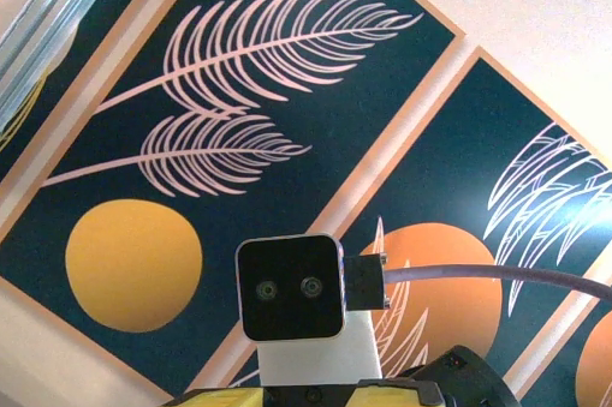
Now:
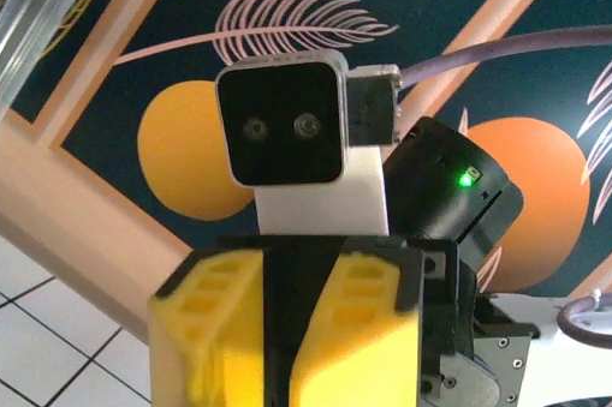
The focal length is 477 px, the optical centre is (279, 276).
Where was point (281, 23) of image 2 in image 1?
[203, 146]
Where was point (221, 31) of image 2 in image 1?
[146, 154]
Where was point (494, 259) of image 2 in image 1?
[422, 356]
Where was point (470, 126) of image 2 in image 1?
[386, 233]
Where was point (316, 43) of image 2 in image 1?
[238, 163]
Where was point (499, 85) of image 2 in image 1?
[408, 196]
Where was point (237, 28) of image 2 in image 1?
[161, 151]
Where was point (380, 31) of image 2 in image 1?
[295, 151]
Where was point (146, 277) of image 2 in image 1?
[74, 394]
